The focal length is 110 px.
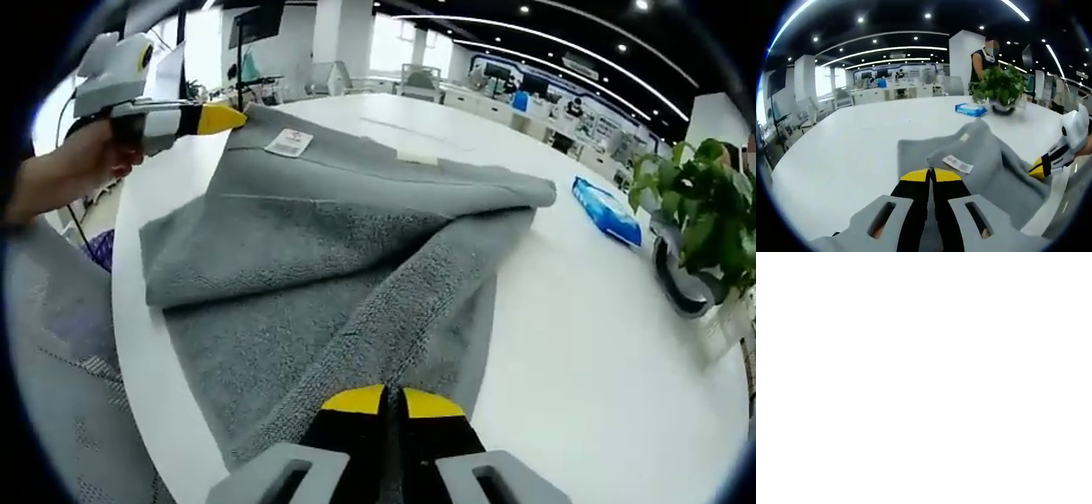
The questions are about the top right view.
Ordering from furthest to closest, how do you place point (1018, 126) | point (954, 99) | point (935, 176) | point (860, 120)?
point (954, 99), point (860, 120), point (1018, 126), point (935, 176)

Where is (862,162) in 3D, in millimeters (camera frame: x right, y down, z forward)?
(-175, 107, 245)

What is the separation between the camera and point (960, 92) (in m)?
2.442

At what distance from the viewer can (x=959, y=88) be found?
242.5 cm

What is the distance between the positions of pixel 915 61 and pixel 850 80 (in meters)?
4.094

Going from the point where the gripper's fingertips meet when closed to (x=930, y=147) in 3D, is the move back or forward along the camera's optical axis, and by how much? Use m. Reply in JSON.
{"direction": "forward", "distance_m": 0.174}

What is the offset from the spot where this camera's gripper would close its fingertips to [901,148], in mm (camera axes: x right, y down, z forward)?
(-74, 27, 180)

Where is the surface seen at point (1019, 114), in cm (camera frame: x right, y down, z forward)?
(64.1, -5.3, 58.7)

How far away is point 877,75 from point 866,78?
58.1 cm

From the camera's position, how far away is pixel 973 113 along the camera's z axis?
554 mm

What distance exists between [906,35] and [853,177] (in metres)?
4.557

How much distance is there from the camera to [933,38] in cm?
357.6

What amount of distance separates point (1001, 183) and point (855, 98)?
2898 millimetres

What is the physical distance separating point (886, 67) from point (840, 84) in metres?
2.824

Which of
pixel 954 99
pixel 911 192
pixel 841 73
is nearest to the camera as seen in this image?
pixel 911 192

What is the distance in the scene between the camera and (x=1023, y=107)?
1.612 ft

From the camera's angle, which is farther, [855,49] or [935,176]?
[855,49]

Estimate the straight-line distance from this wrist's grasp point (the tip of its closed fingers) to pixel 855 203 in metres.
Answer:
0.166

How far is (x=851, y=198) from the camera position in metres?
0.137

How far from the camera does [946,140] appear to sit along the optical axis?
0.322 metres

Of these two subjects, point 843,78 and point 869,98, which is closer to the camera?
point 869,98

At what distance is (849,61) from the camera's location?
4.470 metres

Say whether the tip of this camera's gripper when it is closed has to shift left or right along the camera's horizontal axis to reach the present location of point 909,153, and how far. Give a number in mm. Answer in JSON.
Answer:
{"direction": "left", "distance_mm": 46}

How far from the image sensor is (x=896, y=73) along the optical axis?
537.4 cm

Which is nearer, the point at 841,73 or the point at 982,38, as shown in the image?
the point at 982,38

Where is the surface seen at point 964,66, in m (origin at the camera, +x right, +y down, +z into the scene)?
(1.121, -1.696, 2.991)

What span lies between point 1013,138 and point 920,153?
0.345m
